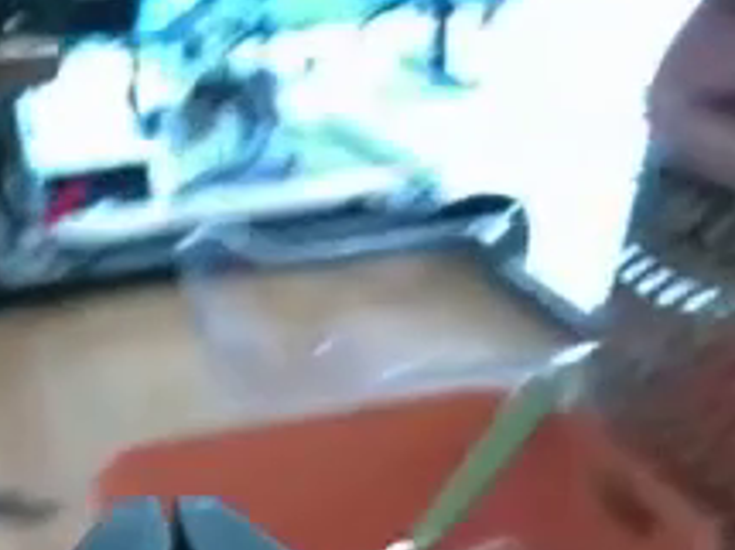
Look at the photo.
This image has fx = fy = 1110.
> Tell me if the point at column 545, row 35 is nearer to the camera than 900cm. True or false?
True.
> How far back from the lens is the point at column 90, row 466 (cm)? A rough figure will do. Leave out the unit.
58
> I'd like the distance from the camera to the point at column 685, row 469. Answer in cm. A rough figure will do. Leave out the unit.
44
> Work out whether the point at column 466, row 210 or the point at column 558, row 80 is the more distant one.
point at column 558, row 80
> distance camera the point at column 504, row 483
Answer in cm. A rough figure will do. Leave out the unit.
51
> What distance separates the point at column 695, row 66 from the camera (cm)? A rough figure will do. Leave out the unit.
46
